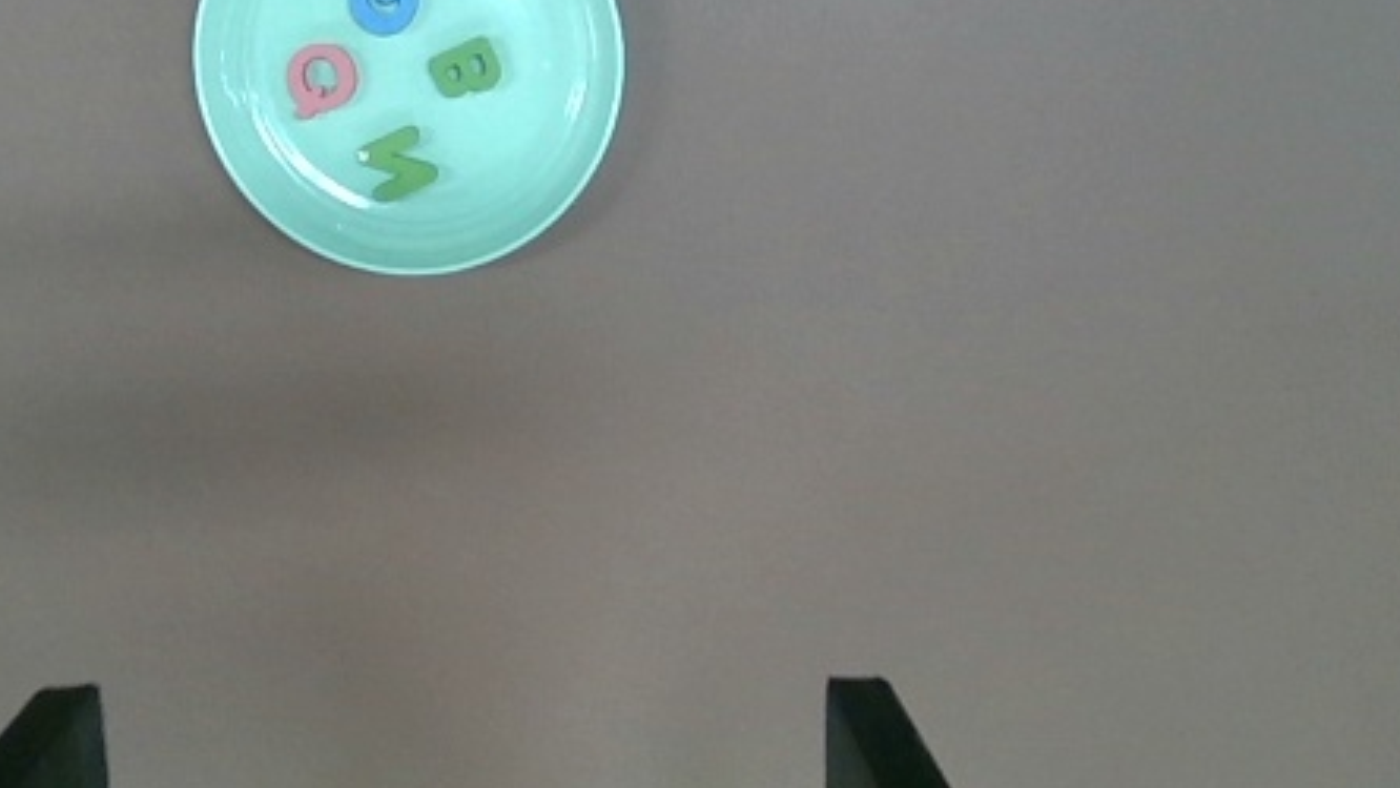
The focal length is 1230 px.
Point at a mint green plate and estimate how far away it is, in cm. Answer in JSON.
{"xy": [408, 39], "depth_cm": 58.1}
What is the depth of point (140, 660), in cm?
65.3
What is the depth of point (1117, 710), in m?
0.655
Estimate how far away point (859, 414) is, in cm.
62.1
